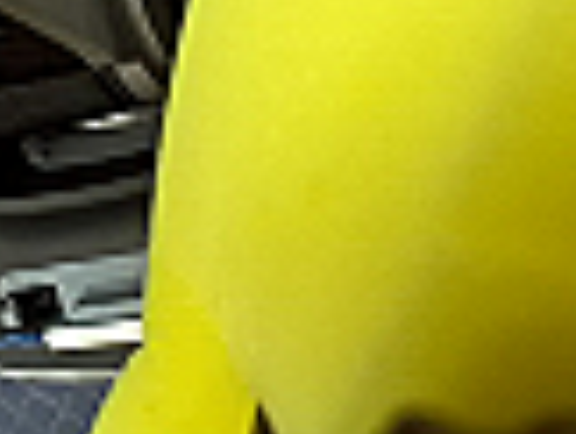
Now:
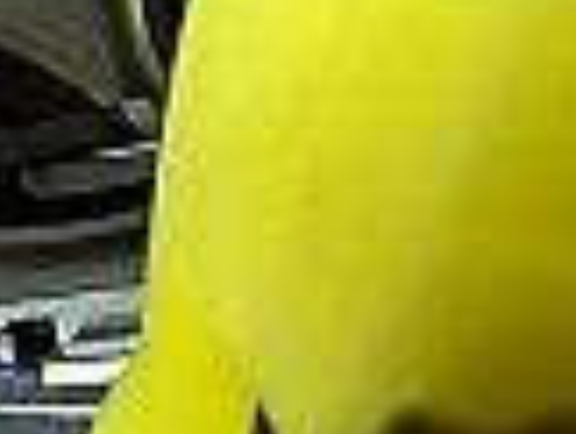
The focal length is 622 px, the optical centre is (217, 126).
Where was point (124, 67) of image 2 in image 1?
[117, 32]
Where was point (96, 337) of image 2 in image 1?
[98, 302]
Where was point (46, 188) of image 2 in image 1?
[47, 160]
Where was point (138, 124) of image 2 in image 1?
[131, 88]
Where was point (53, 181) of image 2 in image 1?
[54, 152]
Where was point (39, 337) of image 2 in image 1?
[42, 304]
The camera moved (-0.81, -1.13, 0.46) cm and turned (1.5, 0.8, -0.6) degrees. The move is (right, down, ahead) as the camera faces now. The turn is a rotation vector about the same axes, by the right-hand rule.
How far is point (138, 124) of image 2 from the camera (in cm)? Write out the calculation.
Same point in image 1: (131, 88)
Lens distortion: small
With the camera's turn undone = (131, 88) rotated by (-1.5, -0.8, 0.6) degrees = (123, 103)
Disparity in y = 103 − 124 = -21 px
Pixels from centre = 103 − 126 = -23 px
Depth = (focal length × move down − pixels from centre × move ahead) ÷ disparity = (622 × (-1.13) − (-23) × 0.46) ÷ (-21) = (-702.86 − (-10.58)) ÷ (-21) = -692.28 ÷ (-21) = 33.0 cm
